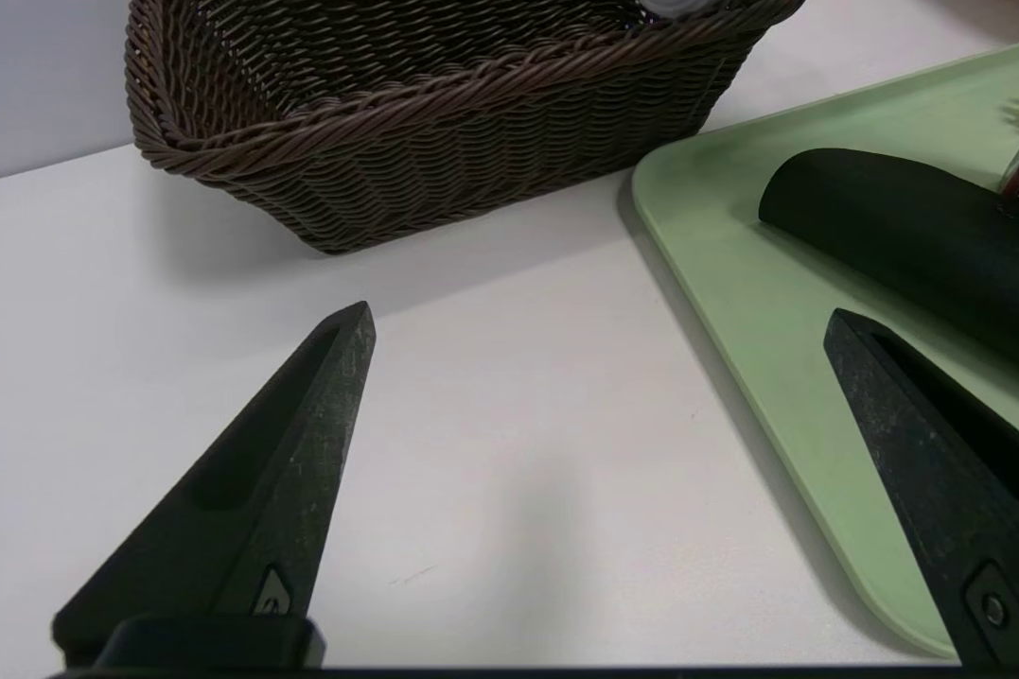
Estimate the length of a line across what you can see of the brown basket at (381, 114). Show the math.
Actual size ≈ 27.1 cm
Opposite edges: (133, 125), (700, 125)
Size in the image = 700 - 133 = 567 px
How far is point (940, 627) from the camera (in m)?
0.20
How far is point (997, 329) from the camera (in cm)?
24.2
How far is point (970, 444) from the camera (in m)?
0.09
